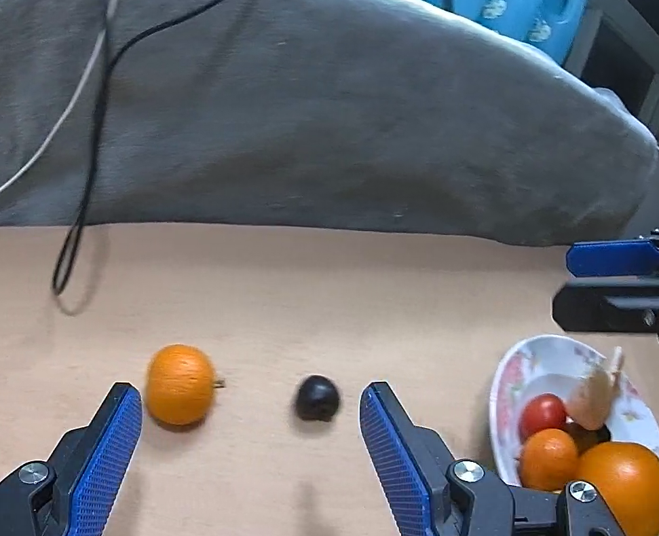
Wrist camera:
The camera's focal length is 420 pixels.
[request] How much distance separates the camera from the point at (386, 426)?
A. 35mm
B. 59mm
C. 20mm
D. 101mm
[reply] D
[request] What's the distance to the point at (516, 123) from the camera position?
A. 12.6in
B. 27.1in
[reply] A
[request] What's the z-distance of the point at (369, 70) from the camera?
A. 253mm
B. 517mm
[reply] A
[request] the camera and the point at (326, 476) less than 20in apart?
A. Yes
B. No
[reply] A
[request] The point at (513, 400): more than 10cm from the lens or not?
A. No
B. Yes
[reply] B
